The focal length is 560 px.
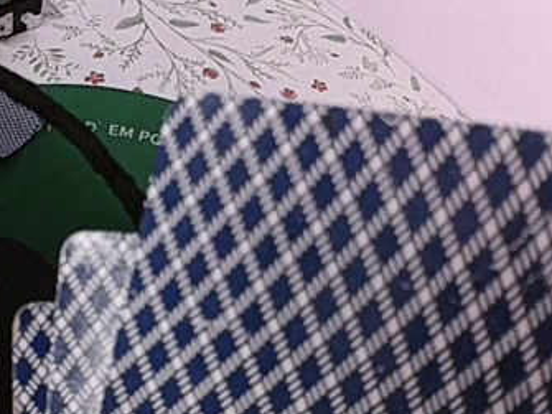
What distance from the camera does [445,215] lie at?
1.66 inches

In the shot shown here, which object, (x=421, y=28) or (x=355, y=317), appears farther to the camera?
(x=421, y=28)

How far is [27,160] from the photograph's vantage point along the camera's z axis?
375mm

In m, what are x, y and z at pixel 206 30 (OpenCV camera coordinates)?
(-0.065, -0.175, 0.534)

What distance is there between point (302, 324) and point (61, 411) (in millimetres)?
29

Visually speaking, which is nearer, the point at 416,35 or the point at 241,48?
the point at 241,48

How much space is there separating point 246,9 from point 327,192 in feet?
1.880

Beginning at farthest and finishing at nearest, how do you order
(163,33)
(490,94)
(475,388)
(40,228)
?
(490,94)
(163,33)
(40,228)
(475,388)

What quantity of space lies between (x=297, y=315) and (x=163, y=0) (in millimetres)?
556

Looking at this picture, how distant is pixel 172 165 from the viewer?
0.051 meters

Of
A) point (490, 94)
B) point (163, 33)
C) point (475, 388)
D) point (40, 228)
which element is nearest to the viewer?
point (475, 388)

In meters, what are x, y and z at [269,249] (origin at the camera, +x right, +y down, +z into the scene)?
(-0.001, 0.004, 0.047)

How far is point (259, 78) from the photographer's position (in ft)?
1.686

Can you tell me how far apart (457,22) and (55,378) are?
58.3 cm

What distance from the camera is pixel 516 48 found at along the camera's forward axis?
0.521 metres

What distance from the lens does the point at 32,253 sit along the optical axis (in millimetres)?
115

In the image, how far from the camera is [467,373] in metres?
0.040

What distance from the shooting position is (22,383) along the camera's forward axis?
57 millimetres

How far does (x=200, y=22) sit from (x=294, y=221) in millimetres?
532

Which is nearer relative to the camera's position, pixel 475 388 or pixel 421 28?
pixel 475 388

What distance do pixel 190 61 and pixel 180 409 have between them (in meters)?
0.478

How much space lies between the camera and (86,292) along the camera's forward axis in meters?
0.057

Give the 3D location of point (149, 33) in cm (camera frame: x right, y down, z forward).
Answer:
(-11.7, -16.5, 50.4)
